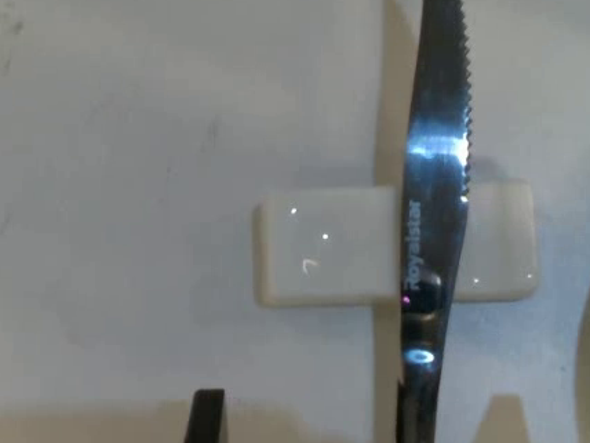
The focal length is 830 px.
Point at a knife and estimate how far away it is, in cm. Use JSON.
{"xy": [433, 170], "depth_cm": 22.2}
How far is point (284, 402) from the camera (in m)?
0.237
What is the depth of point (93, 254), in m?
0.246
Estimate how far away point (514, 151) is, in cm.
24.3
